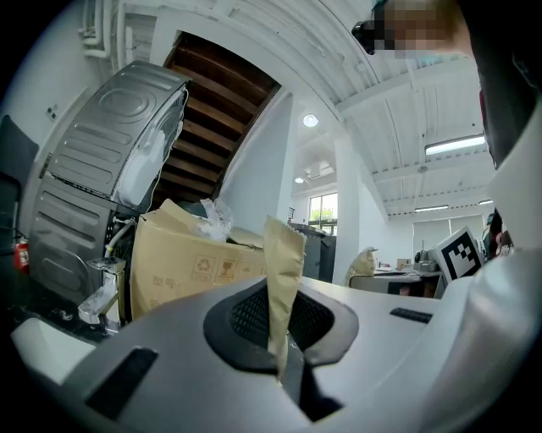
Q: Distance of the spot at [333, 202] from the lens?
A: ~349 cm
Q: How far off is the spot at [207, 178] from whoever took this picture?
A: ~172 cm
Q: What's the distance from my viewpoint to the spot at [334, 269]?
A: ~119 cm
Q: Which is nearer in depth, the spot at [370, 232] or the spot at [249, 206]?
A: the spot at [249, 206]
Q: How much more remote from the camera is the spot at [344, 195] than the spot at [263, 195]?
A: ~38 cm
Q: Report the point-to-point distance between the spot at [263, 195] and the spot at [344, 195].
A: ~95 cm
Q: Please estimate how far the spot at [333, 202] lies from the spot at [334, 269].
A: ~272 cm
